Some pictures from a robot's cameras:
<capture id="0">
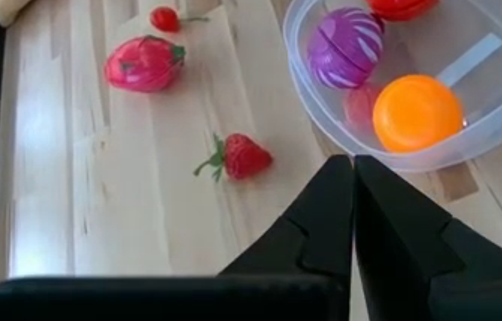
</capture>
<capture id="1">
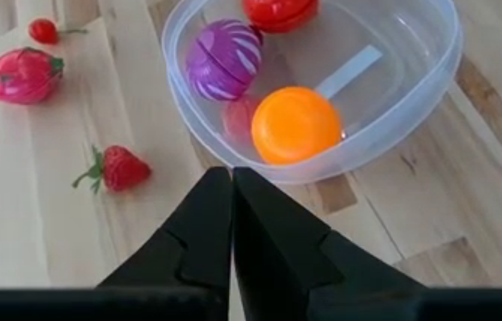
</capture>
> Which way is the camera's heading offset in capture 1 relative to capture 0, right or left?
right
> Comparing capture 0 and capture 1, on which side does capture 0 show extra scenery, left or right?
left
